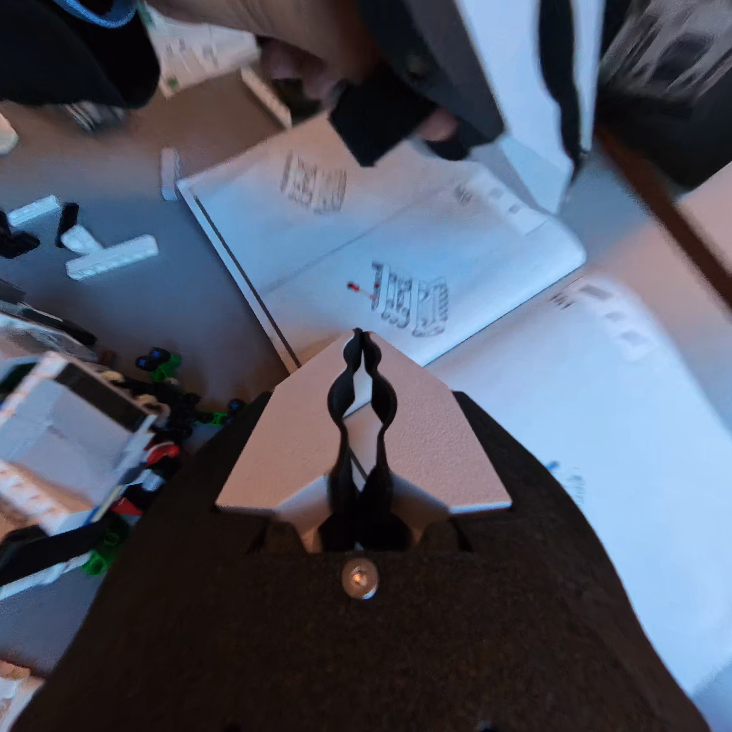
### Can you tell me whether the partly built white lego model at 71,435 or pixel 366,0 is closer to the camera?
pixel 366,0

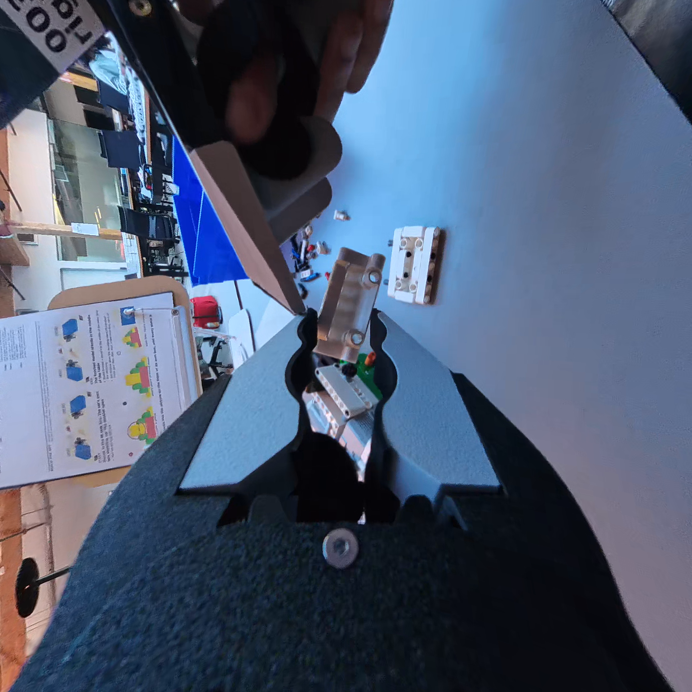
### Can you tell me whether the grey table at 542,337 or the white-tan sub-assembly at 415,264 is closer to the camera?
the grey table

